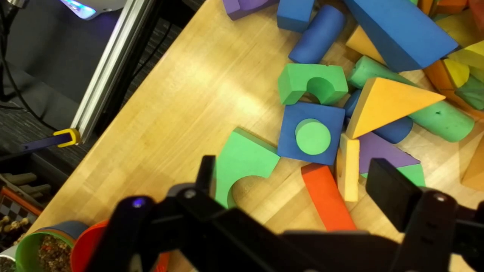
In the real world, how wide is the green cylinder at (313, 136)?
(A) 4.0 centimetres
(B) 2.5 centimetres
(A)

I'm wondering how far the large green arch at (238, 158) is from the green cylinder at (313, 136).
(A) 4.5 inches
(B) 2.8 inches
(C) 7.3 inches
(A)

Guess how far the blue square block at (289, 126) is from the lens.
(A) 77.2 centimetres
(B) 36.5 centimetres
(B)

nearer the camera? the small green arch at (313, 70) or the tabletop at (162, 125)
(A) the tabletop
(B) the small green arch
(B)

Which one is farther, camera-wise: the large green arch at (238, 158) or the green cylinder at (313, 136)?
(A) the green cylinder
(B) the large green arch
(B)

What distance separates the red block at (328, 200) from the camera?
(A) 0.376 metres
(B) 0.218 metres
(A)

